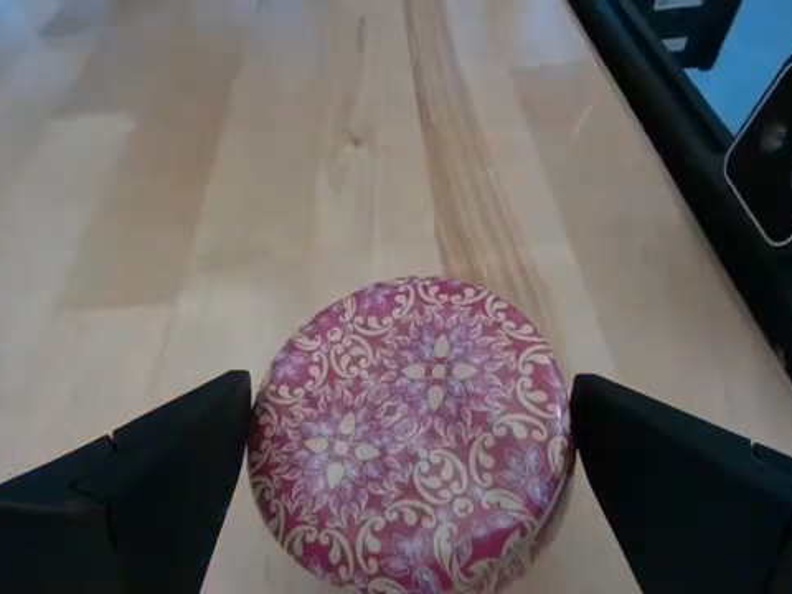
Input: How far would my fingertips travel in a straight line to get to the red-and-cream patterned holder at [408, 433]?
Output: 0.014 m.
